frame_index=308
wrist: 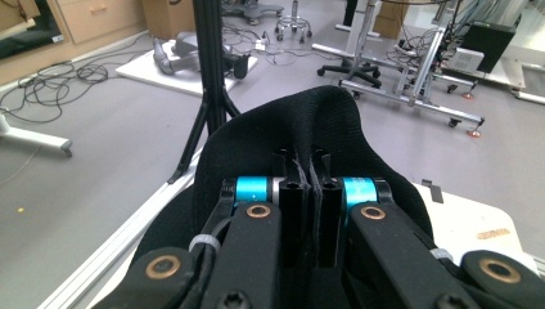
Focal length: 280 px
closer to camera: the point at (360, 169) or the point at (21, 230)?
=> the point at (360, 169)
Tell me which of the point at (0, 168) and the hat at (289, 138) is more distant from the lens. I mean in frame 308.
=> the point at (0, 168)
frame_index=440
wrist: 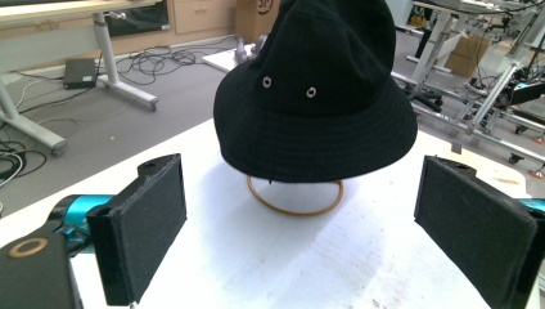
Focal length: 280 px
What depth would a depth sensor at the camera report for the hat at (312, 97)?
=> 0.26 metres
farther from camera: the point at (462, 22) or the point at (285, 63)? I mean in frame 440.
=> the point at (462, 22)
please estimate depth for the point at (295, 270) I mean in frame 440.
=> 0.34 metres
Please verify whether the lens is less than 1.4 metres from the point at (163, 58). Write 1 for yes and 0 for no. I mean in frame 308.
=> 0
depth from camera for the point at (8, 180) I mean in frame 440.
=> 1.16 metres
